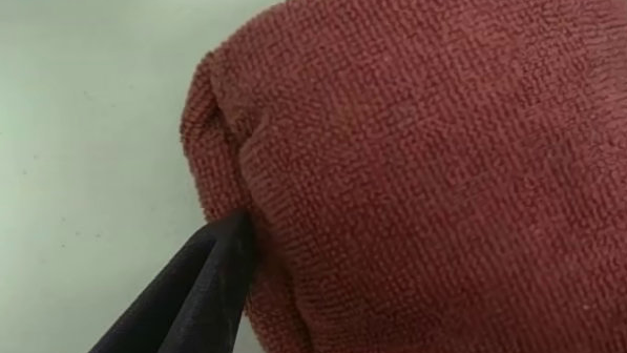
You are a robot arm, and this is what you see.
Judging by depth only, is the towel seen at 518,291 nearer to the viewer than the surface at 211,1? Yes
